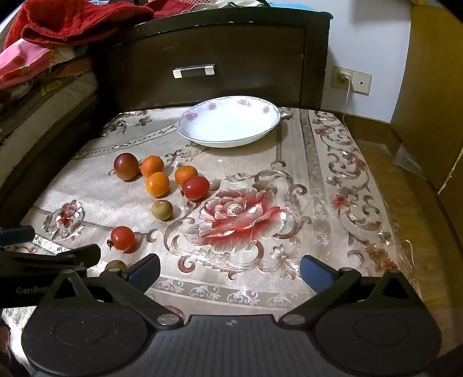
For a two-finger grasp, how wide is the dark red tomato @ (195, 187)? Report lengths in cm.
Approximately 3.3 cm
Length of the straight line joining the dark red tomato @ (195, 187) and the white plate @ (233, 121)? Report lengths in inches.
Approximately 7.5 in
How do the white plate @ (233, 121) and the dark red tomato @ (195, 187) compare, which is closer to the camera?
The dark red tomato
